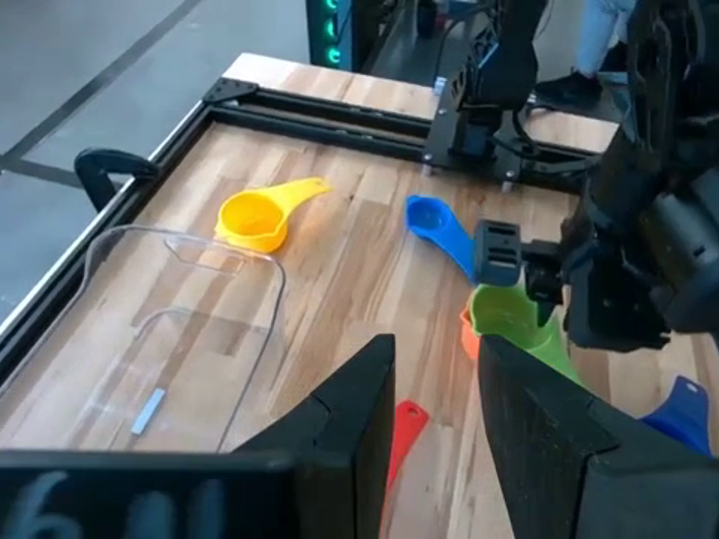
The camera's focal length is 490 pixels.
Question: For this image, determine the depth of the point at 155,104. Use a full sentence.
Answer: The point at 155,104 has a depth from the camera of 227 cm.

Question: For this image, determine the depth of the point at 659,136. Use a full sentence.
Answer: The point at 659,136 has a depth from the camera of 23 cm.

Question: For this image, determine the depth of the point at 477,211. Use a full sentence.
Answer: The point at 477,211 has a depth from the camera of 60 cm.

